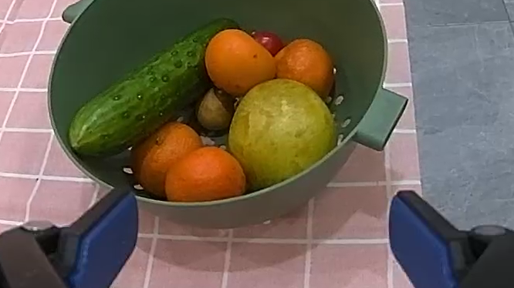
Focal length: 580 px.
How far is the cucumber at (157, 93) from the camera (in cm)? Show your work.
Actual span ≈ 3.8 cm
Opposite edges: (140, 66), (175, 119)
Span in pixels = √((175 − 140)² + (119 − 66)²) = 64 px
Distance from the camera = focal length × actual span ÷ span in pixels = 580 × 3.8 ÷ 64 = 34.4 cm
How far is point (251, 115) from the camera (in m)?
0.31
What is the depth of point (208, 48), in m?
0.35
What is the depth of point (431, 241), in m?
0.10
